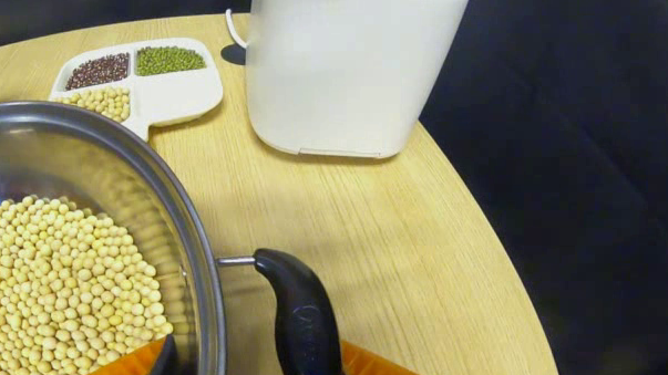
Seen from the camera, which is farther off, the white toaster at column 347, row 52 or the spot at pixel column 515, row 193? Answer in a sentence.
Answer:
Between the white toaster at column 347, row 52 and the spot at pixel column 515, row 193, the greater distance from the camera belongs to the spot at pixel column 515, row 193.
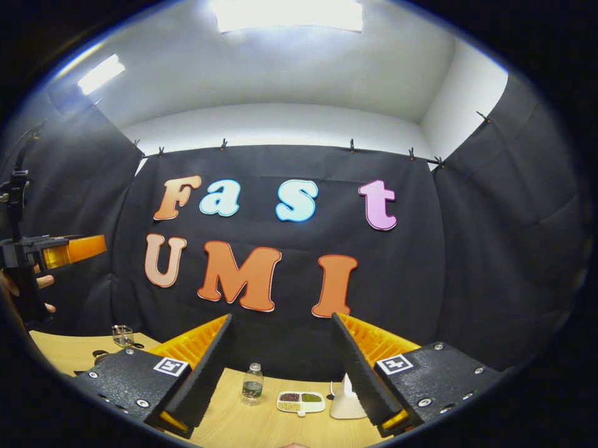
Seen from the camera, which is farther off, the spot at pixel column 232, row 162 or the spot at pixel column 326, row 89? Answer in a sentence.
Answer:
Between the spot at pixel column 232, row 162 and the spot at pixel column 326, row 89, the greater distance from the camera belongs to the spot at pixel column 326, row 89.
